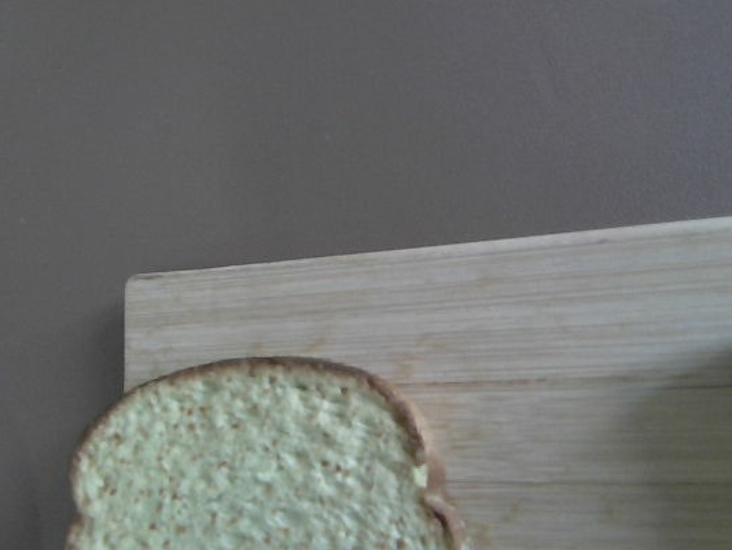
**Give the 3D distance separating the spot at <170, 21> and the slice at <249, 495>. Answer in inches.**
Estimated: 6.9 inches.

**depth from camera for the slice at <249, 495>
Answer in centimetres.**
It's about 15.9 centimetres away.

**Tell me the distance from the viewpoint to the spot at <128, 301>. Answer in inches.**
That's 8.1 inches.

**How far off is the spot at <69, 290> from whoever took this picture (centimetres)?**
The spot at <69, 290> sits about 23.0 centimetres away.

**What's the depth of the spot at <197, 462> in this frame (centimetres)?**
Maybe 16.4 centimetres.

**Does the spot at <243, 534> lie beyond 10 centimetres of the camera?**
Yes.

